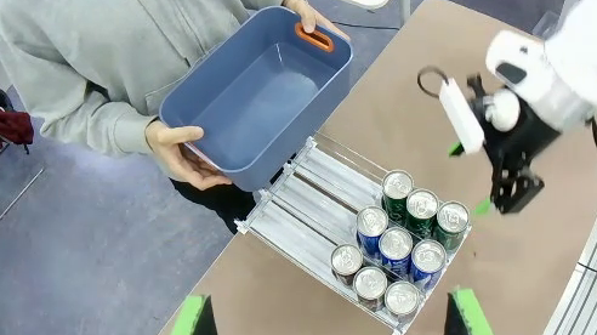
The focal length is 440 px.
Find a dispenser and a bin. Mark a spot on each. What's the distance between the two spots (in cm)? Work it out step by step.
Dispenser: pixel (306, 192), depth: about 86.5 cm
Bin: pixel (252, 102), depth: about 74.6 cm
Gap across the image: about 18.4 cm
Depth gap = 86.5 - 74.6 = 11.9 cm
Total distance = sqrt(gap across the image^2 + depth gap^2) = sqrt(18.4^2 + 11.9^2) = 21.9 cm
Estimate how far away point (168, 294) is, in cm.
172.5
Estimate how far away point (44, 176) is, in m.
2.121
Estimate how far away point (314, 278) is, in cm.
78.9
